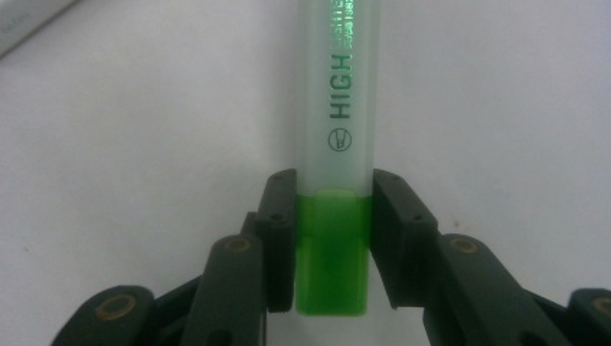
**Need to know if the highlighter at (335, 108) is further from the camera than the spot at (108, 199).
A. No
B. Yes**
A

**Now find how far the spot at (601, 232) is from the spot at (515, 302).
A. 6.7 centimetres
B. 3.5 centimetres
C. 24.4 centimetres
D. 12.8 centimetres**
D

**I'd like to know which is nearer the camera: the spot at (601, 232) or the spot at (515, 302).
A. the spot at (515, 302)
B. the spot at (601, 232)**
A

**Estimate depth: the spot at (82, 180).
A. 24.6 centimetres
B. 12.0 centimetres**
B

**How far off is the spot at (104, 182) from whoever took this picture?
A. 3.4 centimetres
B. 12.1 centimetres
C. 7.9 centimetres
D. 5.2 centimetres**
B

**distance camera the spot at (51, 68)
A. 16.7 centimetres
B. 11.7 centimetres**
B

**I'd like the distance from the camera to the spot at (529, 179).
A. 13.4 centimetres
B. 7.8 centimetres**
A

